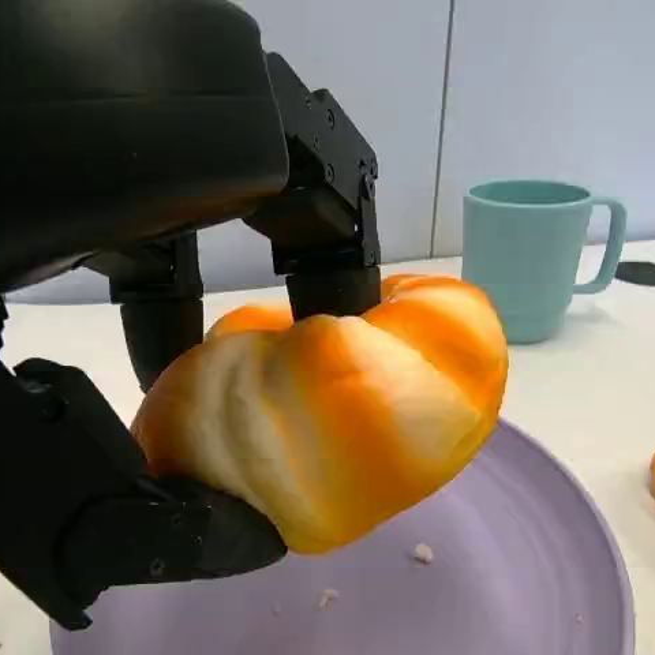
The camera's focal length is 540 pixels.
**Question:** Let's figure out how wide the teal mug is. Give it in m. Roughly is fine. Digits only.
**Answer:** 0.10

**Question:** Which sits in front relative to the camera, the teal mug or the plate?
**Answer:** plate

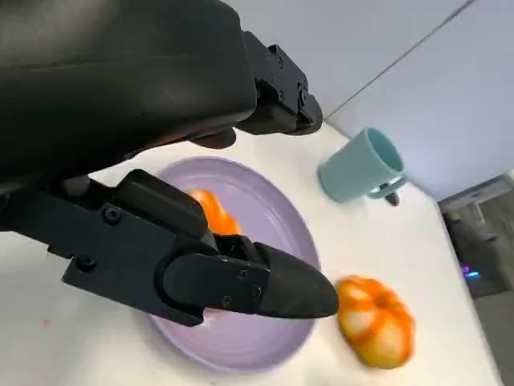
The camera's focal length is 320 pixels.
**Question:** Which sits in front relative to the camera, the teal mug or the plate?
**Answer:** plate

